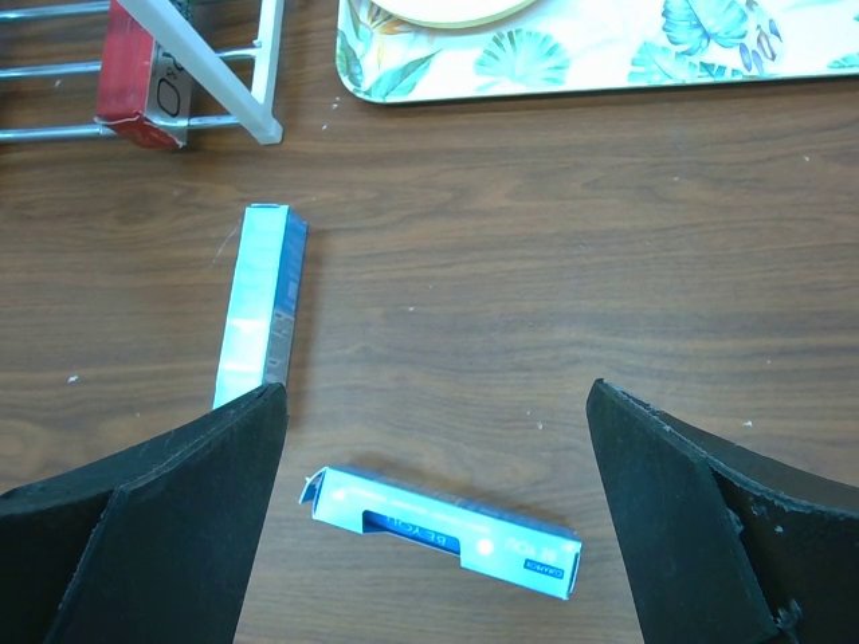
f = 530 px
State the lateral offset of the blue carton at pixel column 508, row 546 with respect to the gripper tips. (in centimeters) Right: 4.0 centimeters
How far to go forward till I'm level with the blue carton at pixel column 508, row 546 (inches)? 0.6 inches
